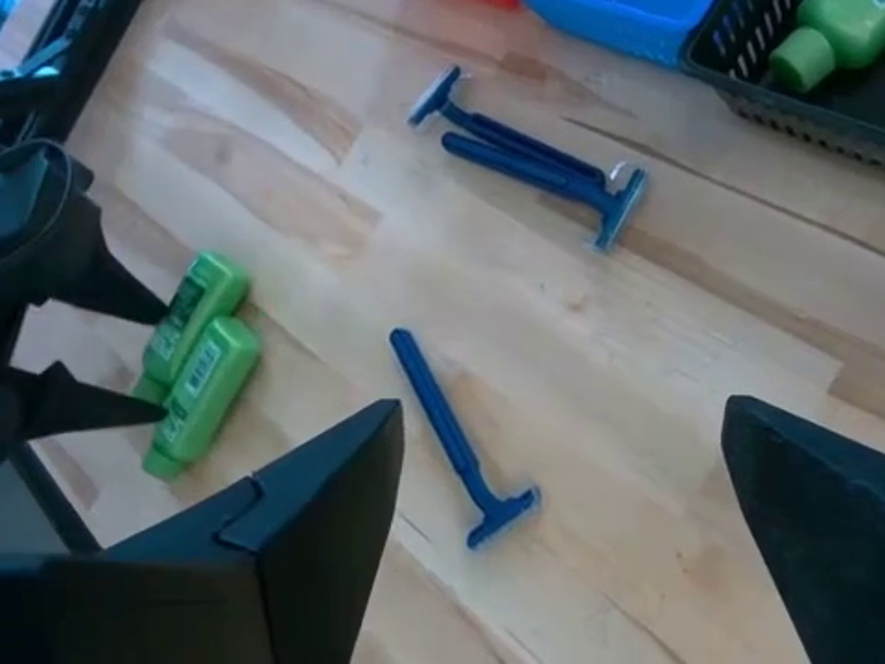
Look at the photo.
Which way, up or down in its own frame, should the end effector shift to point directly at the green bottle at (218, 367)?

Down

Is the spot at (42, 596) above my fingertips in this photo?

Nope

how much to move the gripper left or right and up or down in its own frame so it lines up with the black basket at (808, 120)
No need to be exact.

Right 9 cm and up 5 cm

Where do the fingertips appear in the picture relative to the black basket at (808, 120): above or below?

Below

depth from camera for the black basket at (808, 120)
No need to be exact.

Roughly 21 cm

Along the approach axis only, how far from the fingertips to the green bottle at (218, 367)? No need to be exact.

Roughly 21 cm

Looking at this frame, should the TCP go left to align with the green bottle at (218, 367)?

Yep

